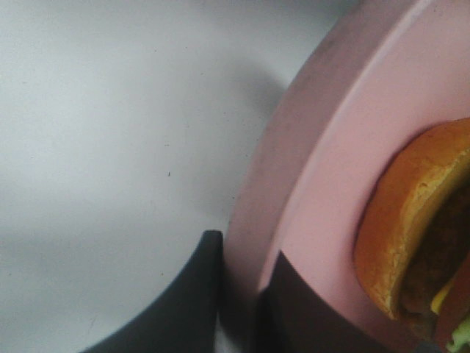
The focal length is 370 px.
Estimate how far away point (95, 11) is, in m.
0.182
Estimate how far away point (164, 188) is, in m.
0.226
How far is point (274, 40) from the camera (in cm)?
26.1
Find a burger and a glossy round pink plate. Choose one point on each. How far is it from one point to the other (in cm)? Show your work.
Burger: at (412, 257), depth ≈ 14.4 cm
Glossy round pink plate: at (387, 76), depth ≈ 12.5 cm
Offset across the image ≈ 6.8 cm
Depth offset = 14.4 - 12.5 = 1.9 cm
Distance = √(offset across the image² + depth offset²) = √(6.8² + 1.9²) = 7.1 cm
